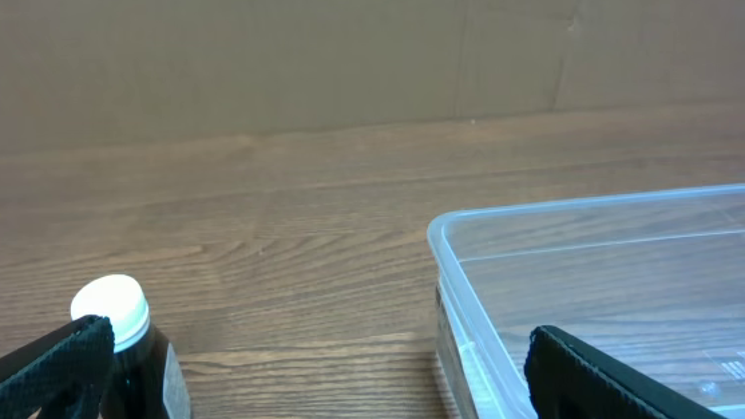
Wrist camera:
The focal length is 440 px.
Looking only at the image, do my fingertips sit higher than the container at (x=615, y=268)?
No.
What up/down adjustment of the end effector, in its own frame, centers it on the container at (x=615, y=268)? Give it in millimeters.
For the arm to point straight at the container at (x=615, y=268), its up/down shift in the tool frame is 101mm down.
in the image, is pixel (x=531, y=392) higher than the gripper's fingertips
No.
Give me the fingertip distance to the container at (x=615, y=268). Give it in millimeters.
The distance separating the container at (x=615, y=268) from the fingertips is 273mm.
